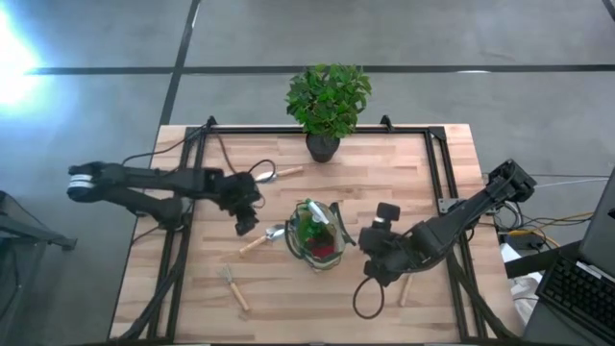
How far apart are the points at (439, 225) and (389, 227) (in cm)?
17.2
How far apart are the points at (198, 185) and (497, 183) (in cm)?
66.4
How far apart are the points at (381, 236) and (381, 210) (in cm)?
7.1
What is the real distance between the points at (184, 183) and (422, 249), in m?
0.559
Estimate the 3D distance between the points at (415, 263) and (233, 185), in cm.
46.5
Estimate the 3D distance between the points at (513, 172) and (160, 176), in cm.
80.0
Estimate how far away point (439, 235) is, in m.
0.613
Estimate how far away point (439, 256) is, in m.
0.610
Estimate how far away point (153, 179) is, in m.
0.713
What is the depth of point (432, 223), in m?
0.624
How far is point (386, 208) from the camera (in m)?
0.765
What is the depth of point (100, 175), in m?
0.727
